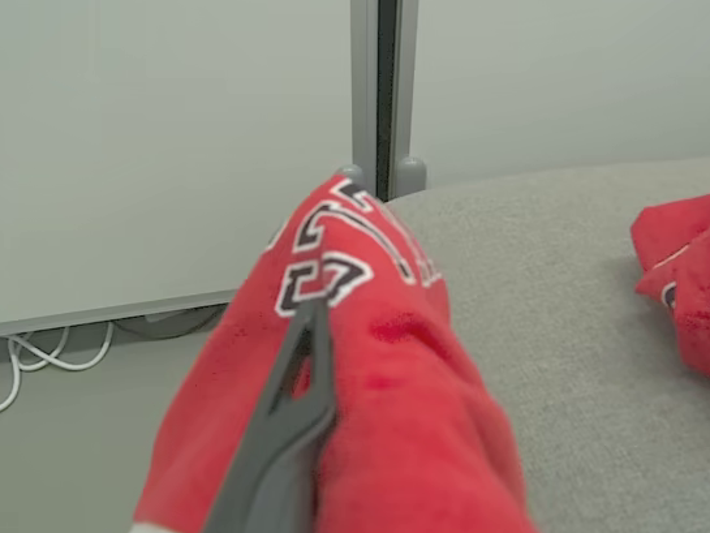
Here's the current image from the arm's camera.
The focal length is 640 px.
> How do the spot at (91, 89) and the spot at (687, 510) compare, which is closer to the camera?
The spot at (687, 510).
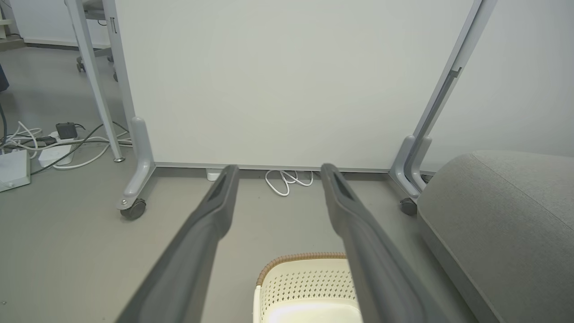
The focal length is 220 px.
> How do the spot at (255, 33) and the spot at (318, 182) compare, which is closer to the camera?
The spot at (255, 33).
